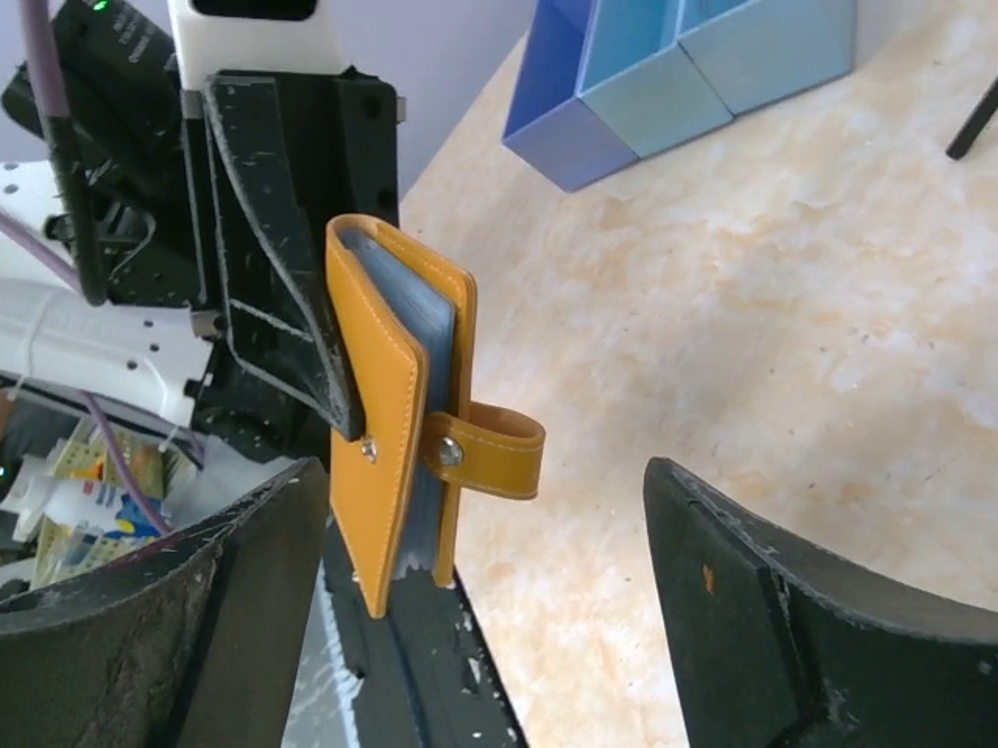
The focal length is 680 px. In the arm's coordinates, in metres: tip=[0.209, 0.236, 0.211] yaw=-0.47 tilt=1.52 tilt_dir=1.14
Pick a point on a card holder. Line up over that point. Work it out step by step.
Card holder: at (473, 440)
Spot straight below the gripper: (836, 647)
Offset right in the image ≈ -0.019 m
Offset up in the image ≈ 0.022 m
Image right, in the arm's axes = (cos(yaw), sin(yaw)) = (cos(-0.47), sin(-0.47)) = (0.892, -0.453)
Image up, in the arm's axes = (-sin(yaw), cos(yaw)) = (0.453, 0.892)
Move = offset right × image right + offset up × image up = -0.019 × (0.892, -0.453) + 0.022 × (0.453, 0.892) = (-0.007, 0.028) m
New position = tip + move = (0.209, 0.236) + (-0.007, 0.028) = (0.202, 0.264) m
Distance to move = √((-0.007)² + 0.028²) = 0.029 m
Lined up already (within 0.02 m)? 0.029 ≥ 0.02, so no
